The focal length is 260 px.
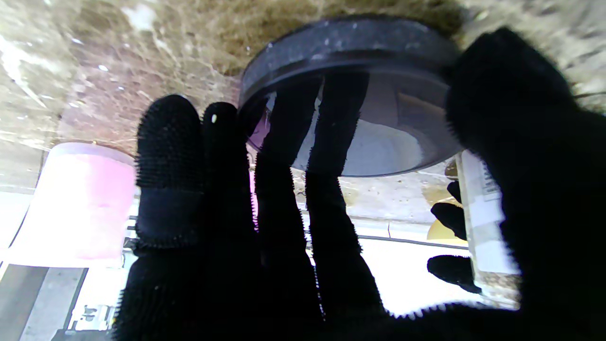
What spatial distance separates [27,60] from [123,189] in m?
0.107

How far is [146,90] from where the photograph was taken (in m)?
0.116

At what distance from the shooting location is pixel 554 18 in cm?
7.1

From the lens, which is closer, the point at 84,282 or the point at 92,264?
the point at 92,264

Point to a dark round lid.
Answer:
(351,51)

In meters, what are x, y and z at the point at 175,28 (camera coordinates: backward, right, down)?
(-0.083, -0.038, -0.046)

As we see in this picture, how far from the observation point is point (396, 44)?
0.232 ft

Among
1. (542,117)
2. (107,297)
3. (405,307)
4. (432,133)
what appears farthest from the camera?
(405,307)

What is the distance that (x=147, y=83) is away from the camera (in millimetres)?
111

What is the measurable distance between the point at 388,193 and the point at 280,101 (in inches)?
9.15

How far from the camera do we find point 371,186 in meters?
0.264

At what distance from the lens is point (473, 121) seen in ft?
0.209

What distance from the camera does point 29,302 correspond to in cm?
39.1

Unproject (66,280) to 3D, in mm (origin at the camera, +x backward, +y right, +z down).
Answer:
(-415, -372, 182)

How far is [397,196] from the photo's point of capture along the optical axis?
299 mm

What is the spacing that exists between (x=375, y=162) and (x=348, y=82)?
0.053 meters

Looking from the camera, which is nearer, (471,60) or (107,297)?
(471,60)

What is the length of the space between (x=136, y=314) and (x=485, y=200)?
146mm
